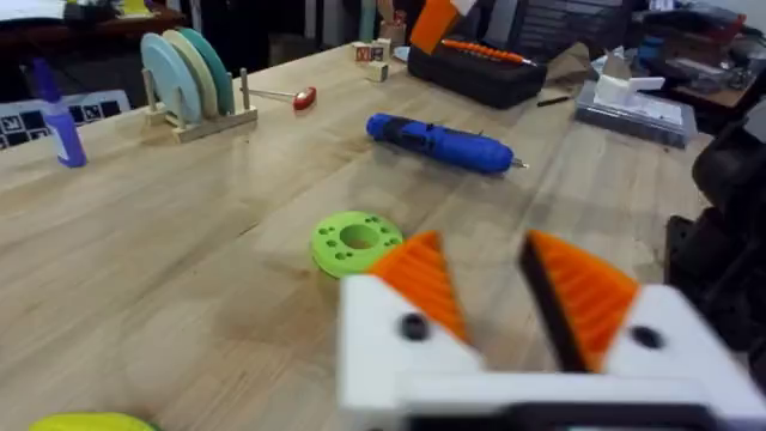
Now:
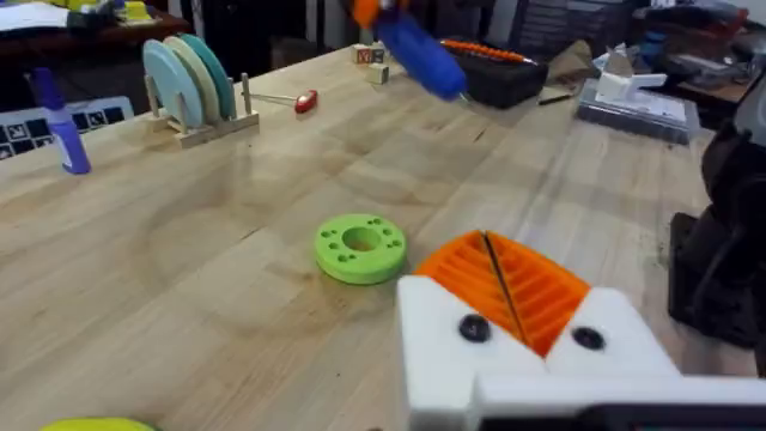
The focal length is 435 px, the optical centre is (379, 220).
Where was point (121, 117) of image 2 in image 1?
[117, 111]
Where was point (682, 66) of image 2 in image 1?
[679, 70]
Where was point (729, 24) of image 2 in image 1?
[726, 29]
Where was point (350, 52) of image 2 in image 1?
[349, 49]
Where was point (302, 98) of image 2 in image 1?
[301, 95]
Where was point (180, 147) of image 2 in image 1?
[177, 142]
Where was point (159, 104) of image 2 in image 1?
[157, 99]
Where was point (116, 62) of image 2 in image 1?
[113, 55]
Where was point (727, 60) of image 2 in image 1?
[723, 65]
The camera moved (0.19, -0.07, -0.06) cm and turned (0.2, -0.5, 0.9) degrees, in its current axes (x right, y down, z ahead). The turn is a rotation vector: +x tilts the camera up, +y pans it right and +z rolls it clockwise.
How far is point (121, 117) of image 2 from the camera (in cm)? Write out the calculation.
Same point in image 1: (117, 111)
Lens distortion: small
With the camera's turn undone = (117, 111) rotated by (-0.2, 0.5, -0.9) degrees = (121, 117)
Parallax in x = 121 - 121 = 0 px, too small to triangulate
Depth by eye ~ 146.3 cm
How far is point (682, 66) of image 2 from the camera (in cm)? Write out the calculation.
Same point in image 1: (679, 70)
Lens distortion: small
With the camera's turn undone = (679, 70) rotated by (-0.2, 0.5, -0.9) degrees = (682, 66)
Parallax in x = 682 - 682 = 0 px, too small to triangulate
Depth by eye ~ 118.7 cm
